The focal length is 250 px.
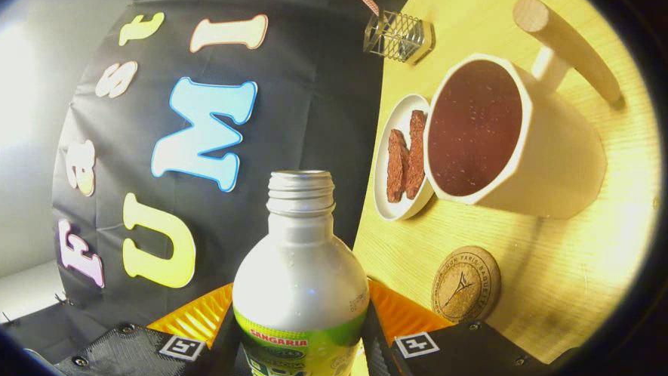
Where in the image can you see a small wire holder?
[398, 36]

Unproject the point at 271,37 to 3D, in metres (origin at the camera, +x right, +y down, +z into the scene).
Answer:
(-0.174, -0.527, 0.604)

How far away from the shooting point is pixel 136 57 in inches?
21.79

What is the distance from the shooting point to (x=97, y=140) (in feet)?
1.794

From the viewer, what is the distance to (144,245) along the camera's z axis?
0.576m

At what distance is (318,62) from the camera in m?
0.620

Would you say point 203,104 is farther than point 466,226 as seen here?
Yes

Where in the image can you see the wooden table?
(566, 263)

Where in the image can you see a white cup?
(514, 139)

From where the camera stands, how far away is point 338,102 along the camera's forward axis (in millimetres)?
628

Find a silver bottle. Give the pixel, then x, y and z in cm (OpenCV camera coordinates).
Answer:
[300,278], at (-1.2, 4.0, 8.9)

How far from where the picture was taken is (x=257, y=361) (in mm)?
94

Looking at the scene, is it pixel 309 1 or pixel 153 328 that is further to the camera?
pixel 309 1

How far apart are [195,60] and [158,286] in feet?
2.759

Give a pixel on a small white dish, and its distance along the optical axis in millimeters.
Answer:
(386, 130), 418 millimeters

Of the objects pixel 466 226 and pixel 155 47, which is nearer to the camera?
pixel 466 226

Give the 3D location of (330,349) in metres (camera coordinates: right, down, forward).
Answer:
(0.002, 0.084, 0.089)

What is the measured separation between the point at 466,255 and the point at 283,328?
0.173 metres

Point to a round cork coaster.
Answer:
(465, 284)

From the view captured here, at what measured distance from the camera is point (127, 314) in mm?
561

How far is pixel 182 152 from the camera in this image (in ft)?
1.916

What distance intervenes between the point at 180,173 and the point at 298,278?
649 mm

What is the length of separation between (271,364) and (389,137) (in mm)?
399
